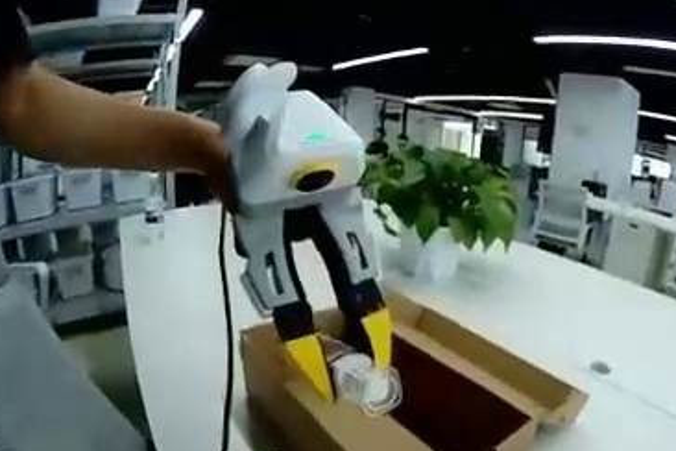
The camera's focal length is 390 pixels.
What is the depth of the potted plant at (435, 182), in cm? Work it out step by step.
True span ≈ 24.8 cm
Opposite edges: (416, 144), (469, 248)
Span in the image = √((469 - 416)² + (248 - 144)²) = 117 px
Depth = focal length × true span / span in the image = 390 × 24.8 / 117 = 82.7 cm
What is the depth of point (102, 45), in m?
1.761
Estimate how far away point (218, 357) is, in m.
0.518
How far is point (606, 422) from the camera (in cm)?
43.3
